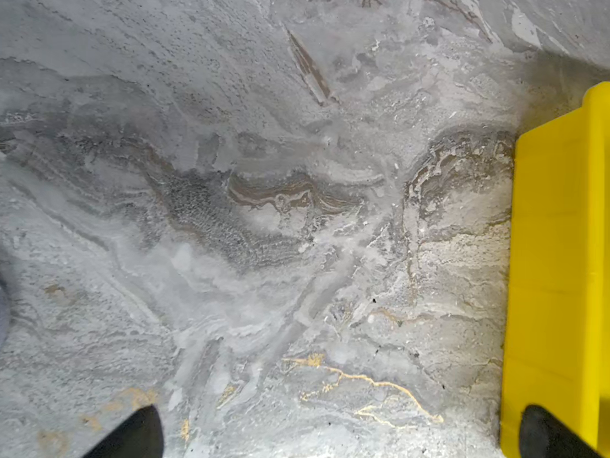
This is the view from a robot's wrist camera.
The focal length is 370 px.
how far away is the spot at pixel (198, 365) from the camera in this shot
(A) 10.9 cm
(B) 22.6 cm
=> B
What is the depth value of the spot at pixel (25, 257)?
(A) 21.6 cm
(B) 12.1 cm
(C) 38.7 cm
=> A
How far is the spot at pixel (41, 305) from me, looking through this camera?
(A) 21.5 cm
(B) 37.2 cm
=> A
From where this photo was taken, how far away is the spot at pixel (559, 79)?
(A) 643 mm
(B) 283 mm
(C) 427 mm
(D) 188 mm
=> B
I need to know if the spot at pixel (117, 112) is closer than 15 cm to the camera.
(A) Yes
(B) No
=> B
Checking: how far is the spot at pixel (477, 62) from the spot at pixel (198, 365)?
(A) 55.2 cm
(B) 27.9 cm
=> B
